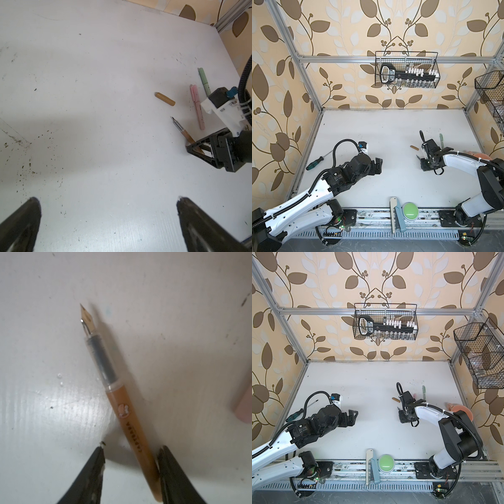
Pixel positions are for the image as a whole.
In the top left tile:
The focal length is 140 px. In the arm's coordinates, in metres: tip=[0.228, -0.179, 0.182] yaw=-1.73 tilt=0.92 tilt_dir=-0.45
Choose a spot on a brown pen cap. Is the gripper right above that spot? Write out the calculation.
Brown pen cap: at (165, 99)
Spot straight below the gripper: (73, 196)
Offset right in the image ≈ 0.218 m
Offset up in the image ≈ 0.217 m
Image right, in the arm's axes = (cos(yaw), sin(yaw)) = (cos(-1.73), sin(-1.73)) = (-0.159, -0.987)
Image up, in the arm's axes = (-sin(yaw), cos(yaw)) = (0.987, -0.159)
Move = offset right × image right + offset up × image up = 0.218 × (-0.159, -0.987) + 0.217 × (0.987, -0.159) = (0.180, -0.250) m
Goal = tip + move = (0.228, -0.179) + (0.180, -0.250) = (0.408, -0.429) m
Distance to move = √(0.180² + (-0.250)²) = 0.308 m
Lined up (within 0.02 m)? 0.308 ≥ 0.02, so no
